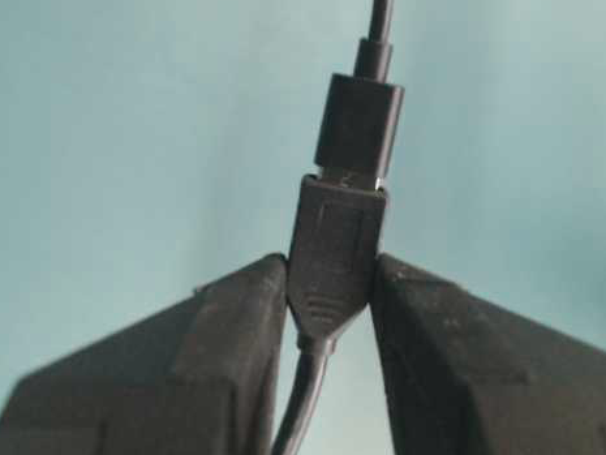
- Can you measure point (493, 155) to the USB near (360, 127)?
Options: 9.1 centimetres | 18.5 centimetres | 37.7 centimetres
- 18.5 centimetres
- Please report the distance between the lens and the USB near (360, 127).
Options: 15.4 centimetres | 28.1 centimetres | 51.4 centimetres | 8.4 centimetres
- 15.4 centimetres
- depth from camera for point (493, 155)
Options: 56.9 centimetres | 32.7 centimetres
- 32.7 centimetres
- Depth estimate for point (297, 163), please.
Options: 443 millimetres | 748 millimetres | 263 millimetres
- 263 millimetres
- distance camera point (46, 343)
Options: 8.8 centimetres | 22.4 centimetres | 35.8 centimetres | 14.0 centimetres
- 22.4 centimetres
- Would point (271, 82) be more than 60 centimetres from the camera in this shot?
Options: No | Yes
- No
